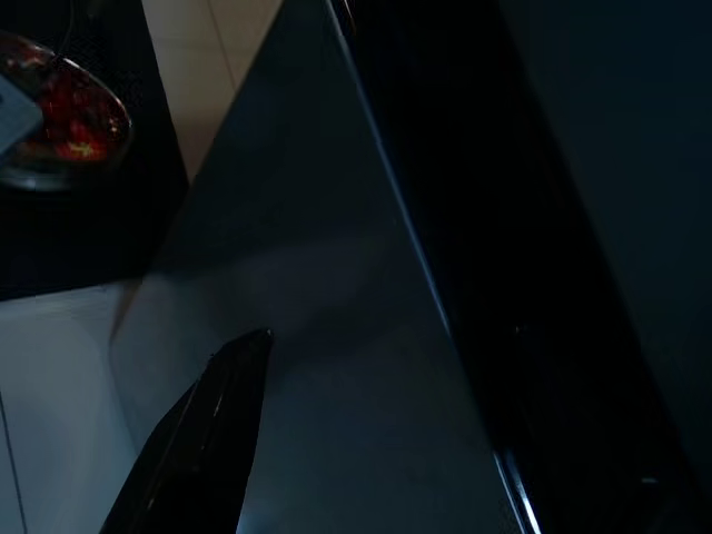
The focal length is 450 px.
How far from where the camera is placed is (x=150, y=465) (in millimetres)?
70

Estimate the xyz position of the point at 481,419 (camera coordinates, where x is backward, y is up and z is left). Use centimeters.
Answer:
(-10.5, -3.7, -2.9)

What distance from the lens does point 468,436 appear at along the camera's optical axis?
0.366 ft

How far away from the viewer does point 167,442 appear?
0.249 feet

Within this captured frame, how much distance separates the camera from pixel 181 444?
0.233 feet

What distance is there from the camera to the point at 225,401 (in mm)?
80

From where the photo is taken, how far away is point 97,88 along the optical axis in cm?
64.0

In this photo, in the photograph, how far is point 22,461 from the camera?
69.2 cm

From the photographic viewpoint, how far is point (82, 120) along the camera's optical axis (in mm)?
633

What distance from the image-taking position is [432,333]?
12.0cm
